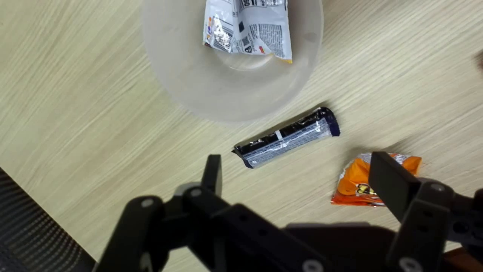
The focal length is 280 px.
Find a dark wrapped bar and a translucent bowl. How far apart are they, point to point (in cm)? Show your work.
Dark wrapped bar: at (289, 139), depth ≈ 39.0 cm
Translucent bowl: at (226, 94), depth ≈ 38.0 cm
Gap in the image plane ≈ 10.9 cm
Depth gap = 39.0 − 38.0 = 1.0 cm
Distance = √(gap in the image plane² + depth gap²) = √(10.9² + 1.0²) = 10.9 cm
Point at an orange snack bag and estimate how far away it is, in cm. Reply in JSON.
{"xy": [352, 183], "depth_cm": 36.6}
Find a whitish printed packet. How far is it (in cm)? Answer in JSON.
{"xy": [256, 34], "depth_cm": 34.8}
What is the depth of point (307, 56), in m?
0.309
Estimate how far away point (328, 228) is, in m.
0.092
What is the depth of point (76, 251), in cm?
79.7
